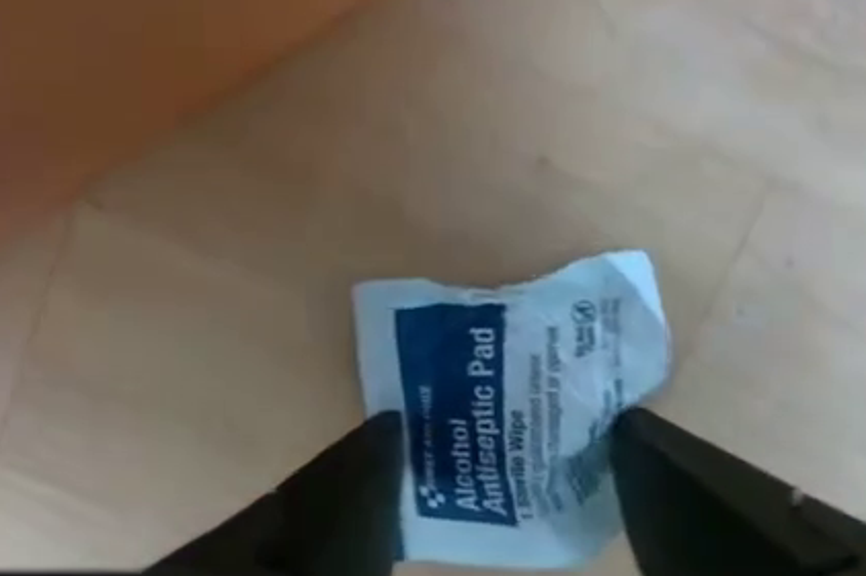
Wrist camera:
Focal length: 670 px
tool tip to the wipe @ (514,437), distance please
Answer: 0.6 inches
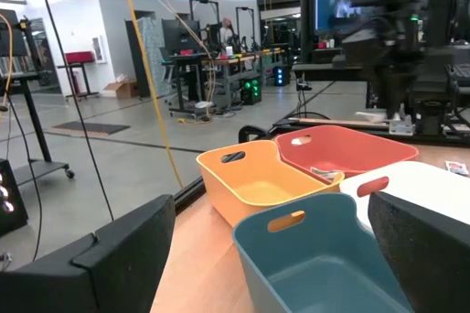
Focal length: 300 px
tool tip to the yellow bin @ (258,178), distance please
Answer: 17.2 inches
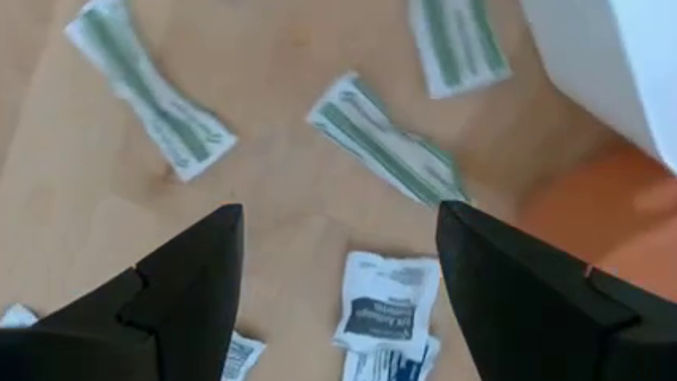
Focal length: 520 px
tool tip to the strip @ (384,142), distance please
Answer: 5.2 inches
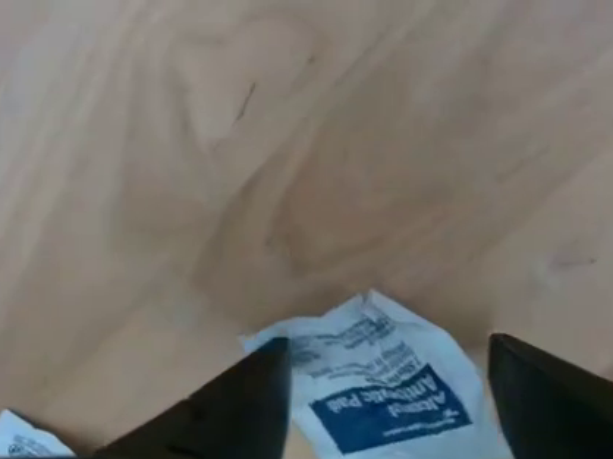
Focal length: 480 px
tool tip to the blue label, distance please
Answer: 0.4 inches
